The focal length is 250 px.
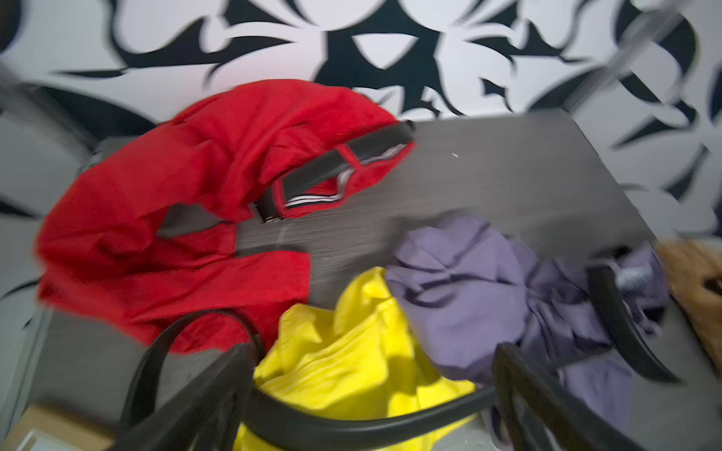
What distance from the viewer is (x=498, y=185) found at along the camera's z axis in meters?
0.554

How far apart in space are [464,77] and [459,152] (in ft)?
0.538

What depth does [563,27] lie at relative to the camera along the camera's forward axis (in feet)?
1.760

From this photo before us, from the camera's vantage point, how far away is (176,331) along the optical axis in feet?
1.131

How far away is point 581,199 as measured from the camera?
56.2 centimetres

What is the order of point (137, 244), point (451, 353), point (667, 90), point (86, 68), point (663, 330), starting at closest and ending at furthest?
1. point (451, 353)
2. point (137, 244)
3. point (86, 68)
4. point (663, 330)
5. point (667, 90)

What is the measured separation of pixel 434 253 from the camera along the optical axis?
383 millimetres

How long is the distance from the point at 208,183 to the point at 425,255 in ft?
1.146

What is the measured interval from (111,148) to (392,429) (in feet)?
2.141

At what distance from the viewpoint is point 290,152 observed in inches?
14.69

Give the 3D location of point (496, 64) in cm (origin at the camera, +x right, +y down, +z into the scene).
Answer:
(29.1, -32.5, 57.4)

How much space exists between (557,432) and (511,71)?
2.354 ft

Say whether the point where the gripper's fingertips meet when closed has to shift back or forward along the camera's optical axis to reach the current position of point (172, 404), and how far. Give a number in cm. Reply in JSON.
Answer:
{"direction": "back", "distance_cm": 3.0}

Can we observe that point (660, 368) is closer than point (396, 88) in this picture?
Yes

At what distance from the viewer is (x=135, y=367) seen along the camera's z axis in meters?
0.339

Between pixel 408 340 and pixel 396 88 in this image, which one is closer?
pixel 408 340

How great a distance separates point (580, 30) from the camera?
55.1 cm

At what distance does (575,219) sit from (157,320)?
76.2 cm

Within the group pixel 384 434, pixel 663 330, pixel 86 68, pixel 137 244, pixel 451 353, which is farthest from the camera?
pixel 663 330

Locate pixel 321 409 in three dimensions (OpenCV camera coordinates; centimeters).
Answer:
(-4.7, 18.0, 25.1)

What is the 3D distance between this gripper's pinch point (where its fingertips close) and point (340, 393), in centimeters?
21.1

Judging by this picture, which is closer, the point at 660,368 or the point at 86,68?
the point at 660,368

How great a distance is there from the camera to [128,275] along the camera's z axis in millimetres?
337

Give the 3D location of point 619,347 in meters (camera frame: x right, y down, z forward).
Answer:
(0.330, 0.161, 0.331)

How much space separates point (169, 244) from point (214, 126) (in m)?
0.191

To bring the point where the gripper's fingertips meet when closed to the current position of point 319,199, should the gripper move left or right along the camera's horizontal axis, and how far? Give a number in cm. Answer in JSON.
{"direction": "left", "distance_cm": 7.2}

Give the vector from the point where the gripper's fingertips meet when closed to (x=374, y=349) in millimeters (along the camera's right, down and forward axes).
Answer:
(8, 96, 202)
